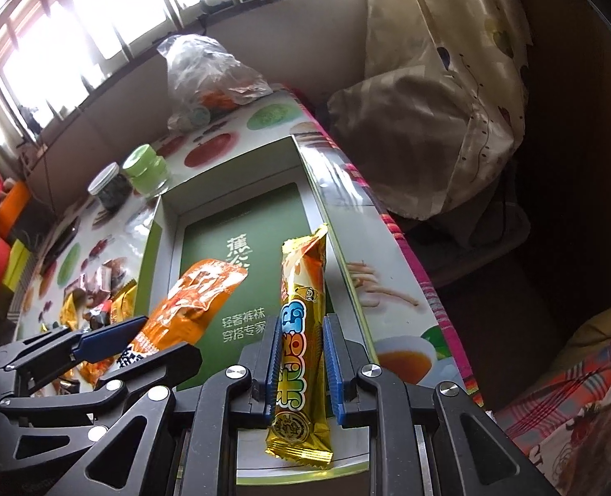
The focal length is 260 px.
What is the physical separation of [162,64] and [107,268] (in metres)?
0.489

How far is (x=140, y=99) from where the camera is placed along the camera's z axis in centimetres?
44.5

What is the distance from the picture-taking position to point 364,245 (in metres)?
0.174

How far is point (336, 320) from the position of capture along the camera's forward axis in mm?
115

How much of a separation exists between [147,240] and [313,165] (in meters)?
0.171

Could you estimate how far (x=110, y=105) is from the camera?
0.424 meters

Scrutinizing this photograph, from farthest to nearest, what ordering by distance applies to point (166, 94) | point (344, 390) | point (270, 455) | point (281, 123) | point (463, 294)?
point (463, 294), point (166, 94), point (281, 123), point (270, 455), point (344, 390)

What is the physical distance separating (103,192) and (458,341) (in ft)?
1.619

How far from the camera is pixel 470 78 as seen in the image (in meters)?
0.293

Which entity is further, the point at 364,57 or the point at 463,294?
the point at 463,294

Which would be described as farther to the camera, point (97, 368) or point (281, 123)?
point (281, 123)

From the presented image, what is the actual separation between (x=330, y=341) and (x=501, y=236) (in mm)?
580

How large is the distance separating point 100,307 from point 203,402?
21.3cm

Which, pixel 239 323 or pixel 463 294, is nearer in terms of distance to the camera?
pixel 239 323

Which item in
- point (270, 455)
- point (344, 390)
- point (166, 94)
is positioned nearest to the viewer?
point (344, 390)

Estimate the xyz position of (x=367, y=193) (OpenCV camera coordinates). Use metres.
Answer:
(0.051, -0.046, 0.205)

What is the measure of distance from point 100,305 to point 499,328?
0.829 meters

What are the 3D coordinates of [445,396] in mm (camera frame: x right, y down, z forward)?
(44, 46, 61)

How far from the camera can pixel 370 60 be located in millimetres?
467

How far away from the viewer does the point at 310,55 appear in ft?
1.567

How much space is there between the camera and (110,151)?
0.499m

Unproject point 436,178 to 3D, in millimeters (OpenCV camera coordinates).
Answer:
(250, -134, 432)

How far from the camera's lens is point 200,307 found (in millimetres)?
125
